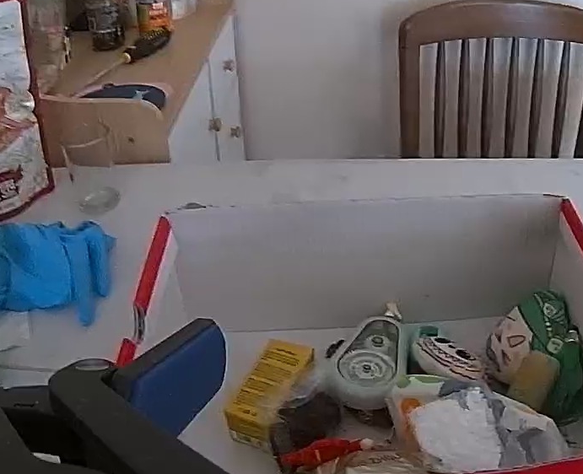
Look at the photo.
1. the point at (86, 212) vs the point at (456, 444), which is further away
The point at (86, 212)
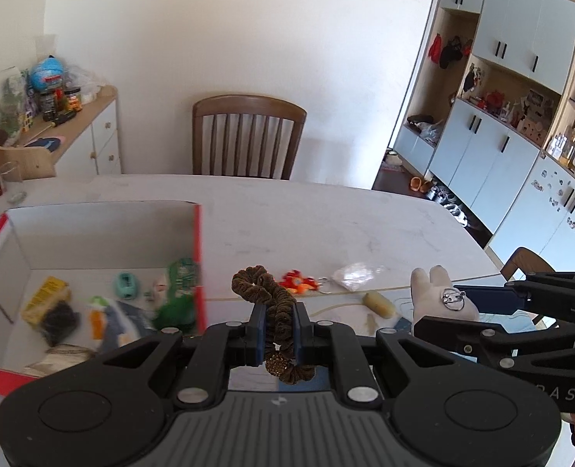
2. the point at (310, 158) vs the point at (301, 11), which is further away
The point at (310, 158)
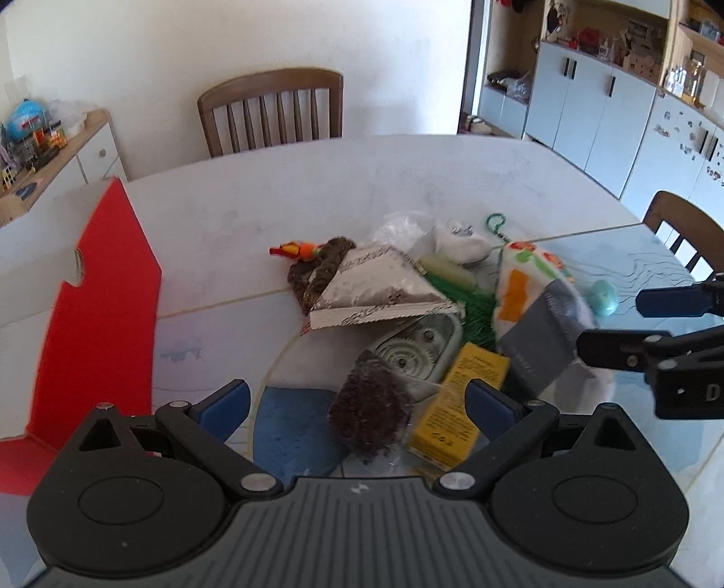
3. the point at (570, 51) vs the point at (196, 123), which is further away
The point at (570, 51)
